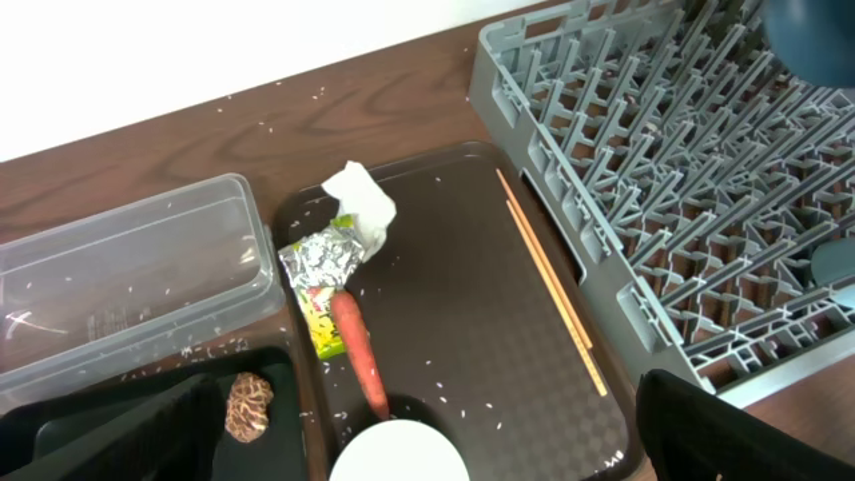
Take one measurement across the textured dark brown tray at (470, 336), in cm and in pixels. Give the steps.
True size ~ 22.8 cm
Opposite edges: (384, 380), (573, 286)
Size in pixels = sqrt((573 - 384)**2 + (380 - 286)**2) = 211 px
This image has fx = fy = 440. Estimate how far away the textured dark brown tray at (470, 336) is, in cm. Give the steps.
Distance = focal length * true size / size in pixels = 440 * 22.8 / 211 = 47.5 cm
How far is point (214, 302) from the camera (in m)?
0.385
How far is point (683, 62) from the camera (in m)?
0.606
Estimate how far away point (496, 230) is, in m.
0.515
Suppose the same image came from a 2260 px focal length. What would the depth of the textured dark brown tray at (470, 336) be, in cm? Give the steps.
Distance = focal length * true size / size in pixels = 2260 * 22.8 / 211 = 244.2 cm
